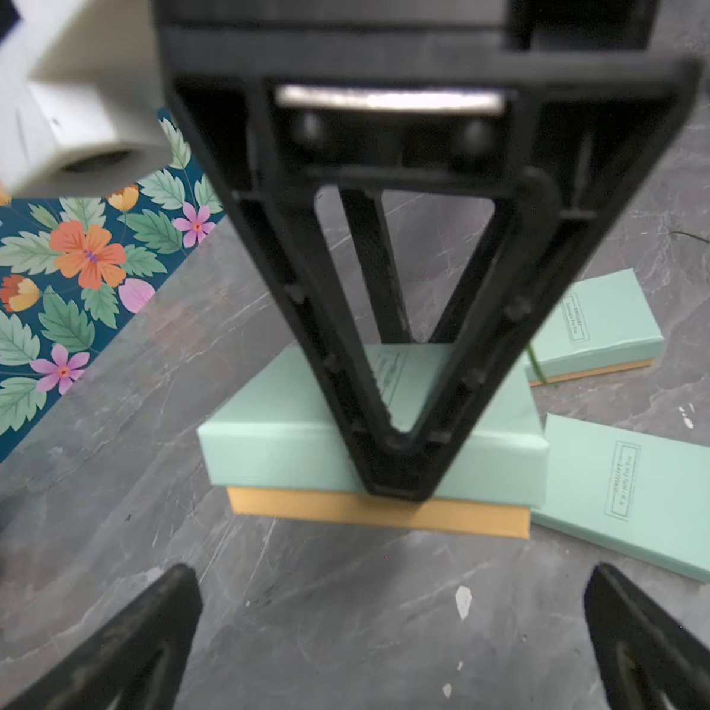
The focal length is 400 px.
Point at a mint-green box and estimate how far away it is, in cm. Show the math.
Position in the image: (640, 493)
Edge pixels: (627, 554), (651, 436)
Size in the image = √((651 - 627)² + (554 - 436)²) = 120 px
Physical size ≈ 5.2 cm
Distance = focal length × physical size / size in the image = 400 × 5.2 / 120 = 17.3 cm
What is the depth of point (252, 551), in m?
0.27
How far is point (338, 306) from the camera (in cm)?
7.2
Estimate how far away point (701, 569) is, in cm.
15.9
